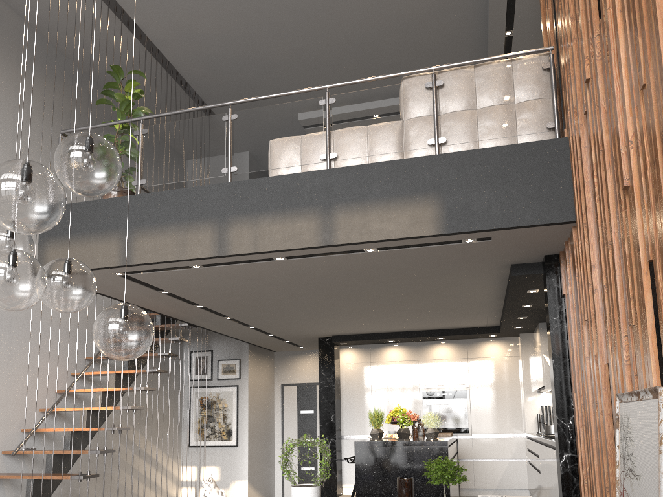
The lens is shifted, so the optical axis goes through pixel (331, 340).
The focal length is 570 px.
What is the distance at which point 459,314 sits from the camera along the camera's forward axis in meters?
7.04

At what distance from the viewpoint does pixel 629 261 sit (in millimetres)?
2554

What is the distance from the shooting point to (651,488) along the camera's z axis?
2222 mm

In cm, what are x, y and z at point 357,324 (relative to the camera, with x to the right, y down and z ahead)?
(35, -22, 766)

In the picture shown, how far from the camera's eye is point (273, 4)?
248 inches

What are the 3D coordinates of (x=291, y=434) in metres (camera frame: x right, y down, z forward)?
(-0.71, 1.67, 10.10)

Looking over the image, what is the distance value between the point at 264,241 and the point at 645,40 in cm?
282

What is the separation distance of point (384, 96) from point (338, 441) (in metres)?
5.46

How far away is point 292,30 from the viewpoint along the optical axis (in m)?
6.72

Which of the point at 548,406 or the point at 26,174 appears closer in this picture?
the point at 26,174

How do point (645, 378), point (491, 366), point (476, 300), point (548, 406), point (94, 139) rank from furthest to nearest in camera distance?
point (491, 366) → point (548, 406) → point (476, 300) → point (645, 378) → point (94, 139)

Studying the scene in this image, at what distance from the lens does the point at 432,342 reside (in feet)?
28.4

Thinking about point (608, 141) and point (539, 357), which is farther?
point (539, 357)

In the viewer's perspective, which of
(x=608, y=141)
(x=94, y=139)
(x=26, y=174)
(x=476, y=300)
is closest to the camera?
(x=26, y=174)

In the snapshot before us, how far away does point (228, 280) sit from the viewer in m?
5.20

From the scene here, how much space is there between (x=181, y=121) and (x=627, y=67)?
3.52 m

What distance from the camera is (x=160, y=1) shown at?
623 cm

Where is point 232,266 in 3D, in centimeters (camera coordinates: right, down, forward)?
(-83, -62, 475)

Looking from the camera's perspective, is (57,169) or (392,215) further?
(392,215)

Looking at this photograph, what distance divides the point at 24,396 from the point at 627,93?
20.3 ft

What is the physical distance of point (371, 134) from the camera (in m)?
4.33

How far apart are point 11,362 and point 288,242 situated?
367 centimetres

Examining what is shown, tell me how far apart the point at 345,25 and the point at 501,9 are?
1.76m
